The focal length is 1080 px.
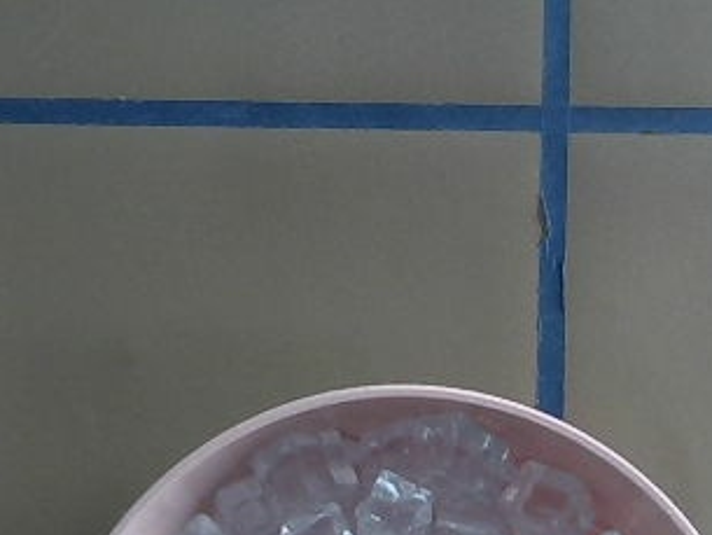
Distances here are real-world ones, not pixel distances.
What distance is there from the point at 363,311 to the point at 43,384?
4.83 inches

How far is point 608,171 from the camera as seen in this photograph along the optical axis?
399 mm

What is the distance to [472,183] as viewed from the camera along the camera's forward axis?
40.3 cm

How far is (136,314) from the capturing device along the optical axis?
410 mm

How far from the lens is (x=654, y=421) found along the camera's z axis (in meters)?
0.393

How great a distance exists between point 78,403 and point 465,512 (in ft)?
0.514

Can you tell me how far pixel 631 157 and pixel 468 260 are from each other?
7.2 cm

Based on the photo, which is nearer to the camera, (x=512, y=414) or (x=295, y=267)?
(x=512, y=414)

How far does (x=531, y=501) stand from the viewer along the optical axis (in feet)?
1.112

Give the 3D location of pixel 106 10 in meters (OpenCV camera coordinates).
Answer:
(-0.095, -0.099, 0.418)

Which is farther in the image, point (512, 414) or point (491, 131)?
point (491, 131)

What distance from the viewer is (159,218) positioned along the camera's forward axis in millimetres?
411

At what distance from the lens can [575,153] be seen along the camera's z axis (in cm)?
40.1

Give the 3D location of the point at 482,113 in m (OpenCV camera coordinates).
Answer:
(0.048, -0.058, 0.404)

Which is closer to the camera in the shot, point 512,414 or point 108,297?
point 512,414

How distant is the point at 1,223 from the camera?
1.364 feet

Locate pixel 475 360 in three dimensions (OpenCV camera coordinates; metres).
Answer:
(0.044, 0.035, 0.399)

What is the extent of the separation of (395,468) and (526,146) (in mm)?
135

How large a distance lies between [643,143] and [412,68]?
0.091 metres

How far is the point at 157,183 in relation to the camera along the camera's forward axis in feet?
1.353

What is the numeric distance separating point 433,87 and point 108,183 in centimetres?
12.8
